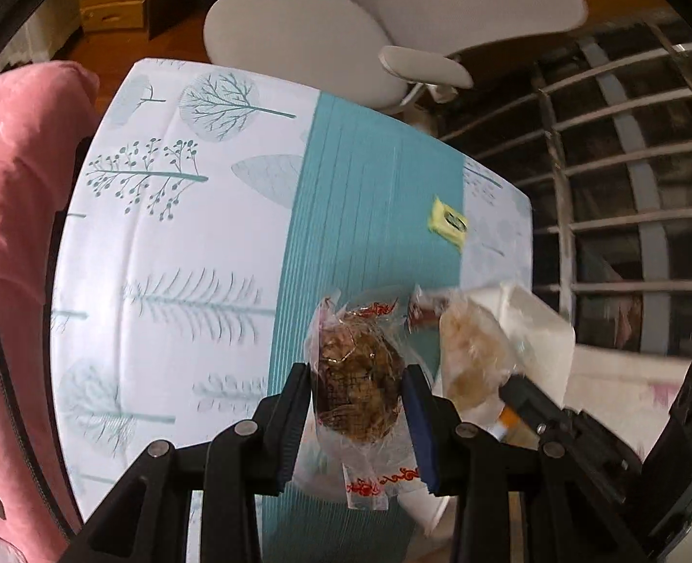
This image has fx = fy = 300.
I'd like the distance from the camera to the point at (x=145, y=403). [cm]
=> Its depth is about 21.3 cm.
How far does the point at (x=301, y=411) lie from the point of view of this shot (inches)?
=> About 3.7 in.
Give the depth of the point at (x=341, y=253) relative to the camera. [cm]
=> It's roughly 30.8 cm from the lens.
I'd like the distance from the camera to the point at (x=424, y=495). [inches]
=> I'd estimate 11.1 in.
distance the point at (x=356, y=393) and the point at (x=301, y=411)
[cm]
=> That's roughly 2.5 cm.
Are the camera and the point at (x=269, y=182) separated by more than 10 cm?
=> Yes.
